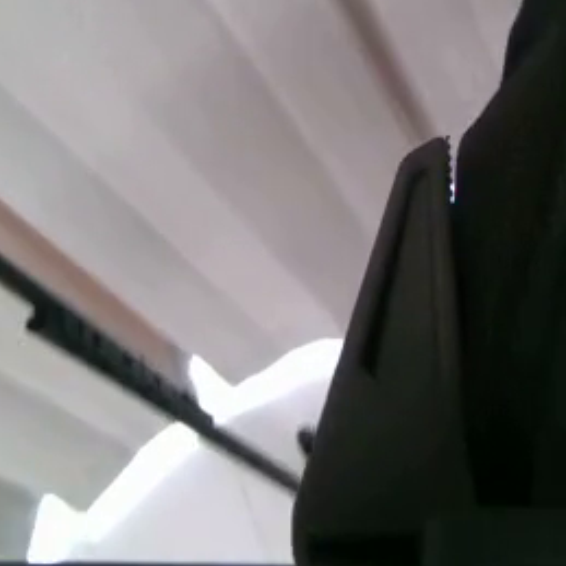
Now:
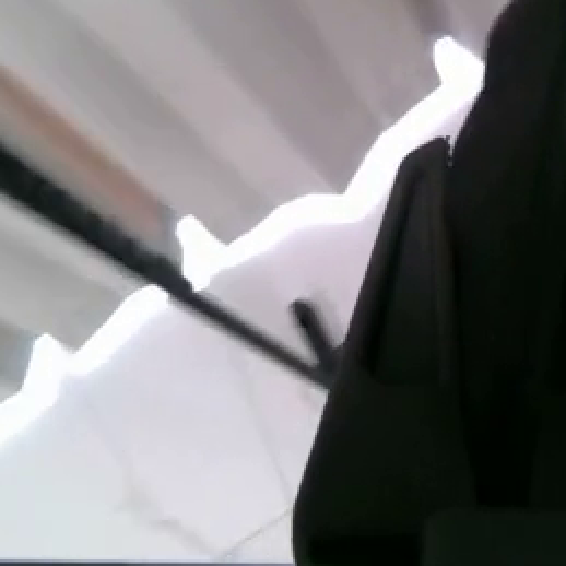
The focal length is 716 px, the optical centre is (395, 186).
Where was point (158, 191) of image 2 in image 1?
[166, 332]
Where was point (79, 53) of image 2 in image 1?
[98, 201]
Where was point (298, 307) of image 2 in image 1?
[302, 435]
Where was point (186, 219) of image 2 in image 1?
[194, 359]
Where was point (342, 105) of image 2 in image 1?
[340, 239]
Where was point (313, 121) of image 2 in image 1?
[313, 254]
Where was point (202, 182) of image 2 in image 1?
[209, 321]
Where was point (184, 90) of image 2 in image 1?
[194, 231]
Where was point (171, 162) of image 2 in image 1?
[179, 299]
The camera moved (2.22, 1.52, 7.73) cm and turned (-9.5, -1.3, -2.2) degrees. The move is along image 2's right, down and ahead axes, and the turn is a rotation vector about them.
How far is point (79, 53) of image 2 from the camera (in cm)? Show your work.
Match in image 1: (98, 201)
Lens distortion: small
Without the rotation = (98, 201) rotated by (9.5, 1.3, 2.2) degrees = (116, 71)
Disparity in x = 116 - 79 = 37 px
Pixels from centre = 116 - 395 = -279 px
Depth = (focal length * move right - pixels from centre * move ahead) / disparity = (716 * 2.22 - (-279) * 7.73) / 37 = (1589.52 - (-2156.67)) / 37 = 3746.19 / 37 = 101.2 cm
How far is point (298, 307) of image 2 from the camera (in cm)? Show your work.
Match in image 1: (302, 435)
Lens distortion: small
Without the rotation = (302, 435) rotated by (9.5, 1.3, 2.2) degrees = (315, 304)
Disparity in x = 315 - 298 = 17 px
Pixels from centre = 315 - 395 = -80 px
Depth = (focal length * move right - pixels from centre * move ahead) / disparity = (716 * 2.22 - (-80) * 7.73) / 17 = (1589.52 - (-618.4)) / 17 = 2207.92 / 17 = 129.9 cm
